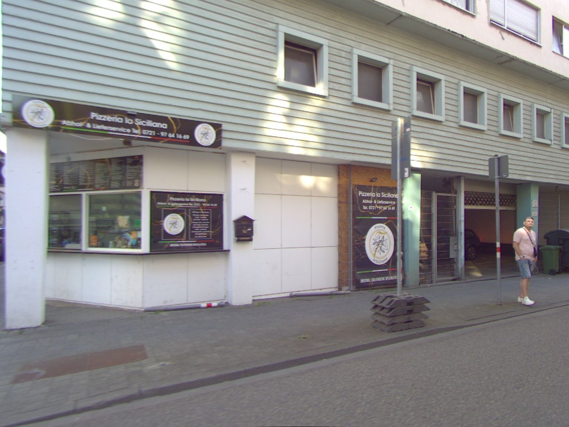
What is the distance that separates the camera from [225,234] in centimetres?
714

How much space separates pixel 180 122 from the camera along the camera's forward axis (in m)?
6.30

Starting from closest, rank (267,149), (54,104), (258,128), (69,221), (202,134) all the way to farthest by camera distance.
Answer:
1. (54,104)
2. (202,134)
3. (258,128)
4. (267,149)
5. (69,221)

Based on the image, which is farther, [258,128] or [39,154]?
[258,128]

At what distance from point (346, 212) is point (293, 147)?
215 cm

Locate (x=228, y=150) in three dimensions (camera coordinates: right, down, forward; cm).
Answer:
(-109, -119, 693)

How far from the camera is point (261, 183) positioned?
25.1 feet

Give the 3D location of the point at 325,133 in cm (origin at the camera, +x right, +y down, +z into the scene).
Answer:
(90, -168, 767)

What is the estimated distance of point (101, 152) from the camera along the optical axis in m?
6.97

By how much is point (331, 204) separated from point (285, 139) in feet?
6.99

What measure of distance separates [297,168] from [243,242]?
7.07 ft

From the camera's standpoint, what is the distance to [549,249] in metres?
11.3

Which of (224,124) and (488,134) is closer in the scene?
(224,124)

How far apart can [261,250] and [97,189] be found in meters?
3.45

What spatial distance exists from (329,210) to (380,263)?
6.32 feet

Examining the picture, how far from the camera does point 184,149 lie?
6947 millimetres

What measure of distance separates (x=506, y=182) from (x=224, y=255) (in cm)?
1047

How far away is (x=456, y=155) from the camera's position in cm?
968

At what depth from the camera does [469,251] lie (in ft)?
51.6

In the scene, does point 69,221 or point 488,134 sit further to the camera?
point 488,134

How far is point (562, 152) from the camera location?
12.4 m

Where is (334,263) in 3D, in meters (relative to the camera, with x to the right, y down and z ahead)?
(1.22, 1.17, 8.50)

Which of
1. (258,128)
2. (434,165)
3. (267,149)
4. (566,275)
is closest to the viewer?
(258,128)
